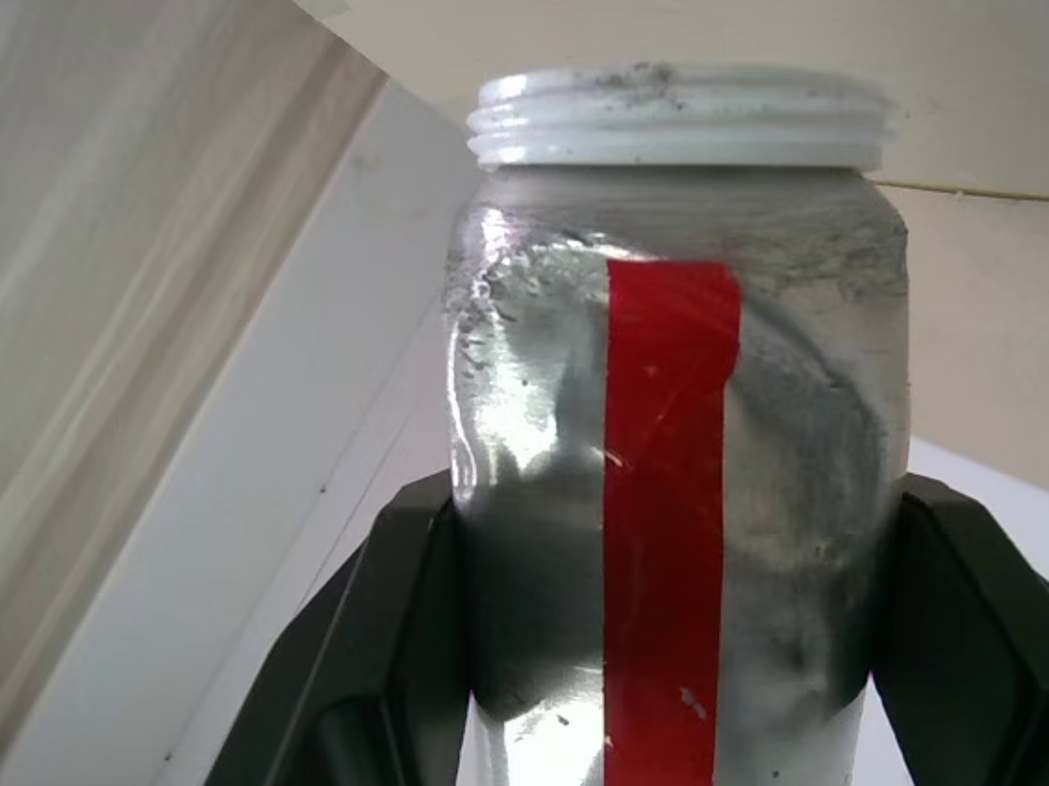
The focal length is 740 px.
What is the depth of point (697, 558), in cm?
6.7
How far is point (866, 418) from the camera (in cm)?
6.9
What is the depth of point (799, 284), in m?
0.063
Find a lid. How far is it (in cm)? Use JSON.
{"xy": [649, 112], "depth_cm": 6.3}
